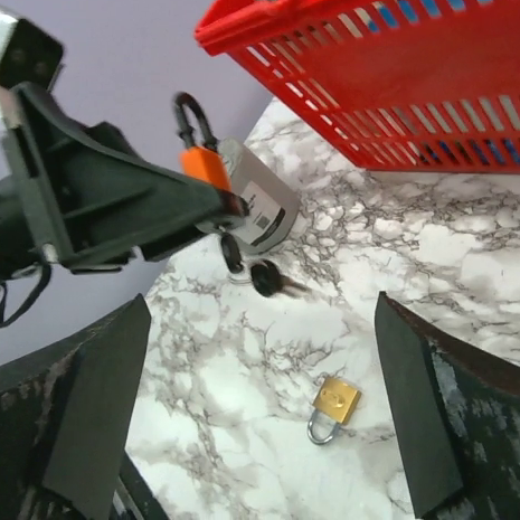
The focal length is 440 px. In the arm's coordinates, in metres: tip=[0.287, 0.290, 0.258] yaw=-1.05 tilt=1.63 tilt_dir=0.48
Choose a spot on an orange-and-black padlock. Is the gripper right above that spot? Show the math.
Orange-and-black padlock: at (200, 162)
Where the gripper would land: (487, 483)
Gap right in the image ≈ -0.036 m
Gap up in the image ≈ 0.107 m
Image right, in the arm's axes = (cos(yaw), sin(yaw)) = (cos(-1.05), sin(-1.05)) = (0.498, -0.867)
Image up, in the arm's axes = (-sin(yaw), cos(yaw)) = (0.867, 0.498)
Move = gap right × image right + gap up × image up = -0.036 × (0.498, -0.867) + 0.107 × (0.867, 0.498) = (0.075, 0.084) m
New position = tip + move = (0.287, 0.290) + (0.075, 0.084) = (0.362, 0.374) m
Length of the move = √(0.075² + 0.084²) = 0.113 m
Lined up (within 0.02 m)? 0.113 ≥ 0.02, so no
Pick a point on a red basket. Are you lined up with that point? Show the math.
Red basket: at (455, 84)
Where the gripper would land: (487, 483)
Gap right in the image ≈ 0.095 m, after correcting for the viewing angle (in raw pixels, the point is left of the landing spot)
Gap up in the image ≈ 0.216 m
Image right, in the arm's axes = (cos(yaw), sin(yaw)) = (cos(-1.05), sin(-1.05)) = (0.498, -0.867)
Image up, in the arm's axes = (-sin(yaw), cos(yaw)) = (0.867, 0.498)
Move = gap right × image right + gap up × image up = 0.095 × (0.498, -0.867) + 0.216 × (0.867, 0.498) = (0.235, 0.025) m
New position = tip + move = (0.287, 0.290) + (0.235, 0.025) = (0.522, 0.315) m
Length of the move = √(0.235² + 0.025²) = 0.236 m
Lined up (within 0.02 m)? 0.236 ≥ 0.02, so no
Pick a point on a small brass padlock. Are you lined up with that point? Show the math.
Small brass padlock: at (334, 399)
Where the gripper would land: (487, 483)
Gap right in the image ≈ -0.101 m
Gap up in the image ≈ 0.083 m
Image right, in the arm's axes = (cos(yaw), sin(yaw)) = (cos(-1.05), sin(-1.05)) = (0.498, -0.867)
Image up, in the arm's axes = (-sin(yaw), cos(yaw)) = (0.867, 0.498)
Move = gap right × image right + gap up × image up = -0.101 × (0.498, -0.867) + 0.083 × (0.867, 0.498) = (0.022, 0.129) m
New position = tip + move = (0.287, 0.290) + (0.022, 0.129) = (0.309, 0.419) m
Length of the move = √(0.022² + 0.129²) = 0.131 m
Lined up (within 0.02 m)? 0.131 ≥ 0.02, so no
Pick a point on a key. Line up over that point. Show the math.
Key: at (234, 254)
Where the gripper would land: (487, 483)
Gap right in the image ≈ -0.050 m
Gap up in the image ≈ 0.083 m
Image right, in the arm's axes = (cos(yaw), sin(yaw)) = (cos(-1.05), sin(-1.05)) = (0.498, -0.867)
Image up, in the arm's axes = (-sin(yaw), cos(yaw)) = (0.867, 0.498)
Move = gap right × image right + gap up × image up = -0.050 × (0.498, -0.867) + 0.083 × (0.867, 0.498) = (0.047, 0.085) m
New position = tip + move = (0.287, 0.290) + (0.047, 0.085) = (0.334, 0.375) m
Length of the move = √(0.047² + 0.085²) = 0.097 m
Lined up before the move (within 0.02 m)? 0.097 ≥ 0.02, so no
